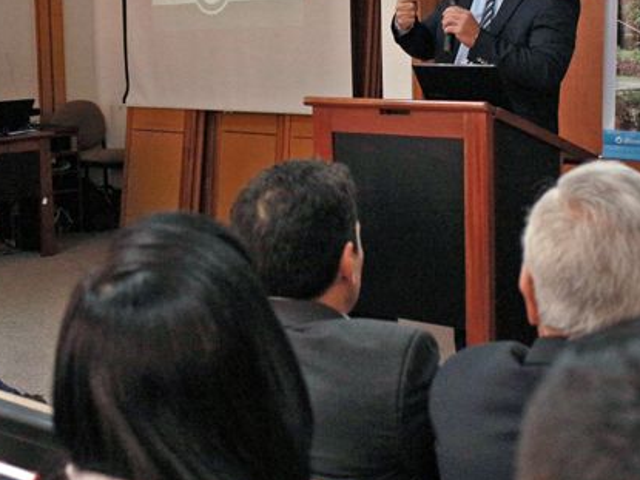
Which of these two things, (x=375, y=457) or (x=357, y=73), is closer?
(x=375, y=457)

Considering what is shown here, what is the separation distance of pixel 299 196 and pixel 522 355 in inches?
24.1

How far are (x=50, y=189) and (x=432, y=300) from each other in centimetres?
483

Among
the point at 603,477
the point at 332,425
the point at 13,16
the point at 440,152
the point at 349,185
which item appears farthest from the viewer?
the point at 13,16

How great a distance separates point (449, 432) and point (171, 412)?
83cm

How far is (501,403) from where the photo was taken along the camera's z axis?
2042 mm

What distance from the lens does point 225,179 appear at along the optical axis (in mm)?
8265

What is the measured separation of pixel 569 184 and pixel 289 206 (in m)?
0.54

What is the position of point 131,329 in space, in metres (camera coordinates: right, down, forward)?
(-0.18, 0.09, 1.30)

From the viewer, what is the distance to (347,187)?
2.58m

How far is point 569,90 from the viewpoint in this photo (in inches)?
249

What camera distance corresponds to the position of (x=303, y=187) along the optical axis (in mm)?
2529

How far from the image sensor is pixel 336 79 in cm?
744

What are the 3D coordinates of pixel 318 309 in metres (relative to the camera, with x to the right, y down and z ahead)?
(0.00, 0.12, 2.30)

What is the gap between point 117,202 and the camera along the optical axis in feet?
30.9

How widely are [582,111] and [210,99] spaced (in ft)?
9.11

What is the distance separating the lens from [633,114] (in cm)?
492

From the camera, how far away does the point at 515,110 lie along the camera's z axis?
4.47 metres

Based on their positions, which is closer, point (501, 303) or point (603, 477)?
point (603, 477)

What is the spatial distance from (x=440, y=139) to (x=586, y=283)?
1.88 metres

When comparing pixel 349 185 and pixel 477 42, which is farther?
pixel 477 42

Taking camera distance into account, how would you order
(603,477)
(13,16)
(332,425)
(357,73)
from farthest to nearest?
(13,16), (357,73), (332,425), (603,477)

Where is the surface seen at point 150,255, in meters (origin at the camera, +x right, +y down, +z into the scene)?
(-0.18, 0.02, 1.38)
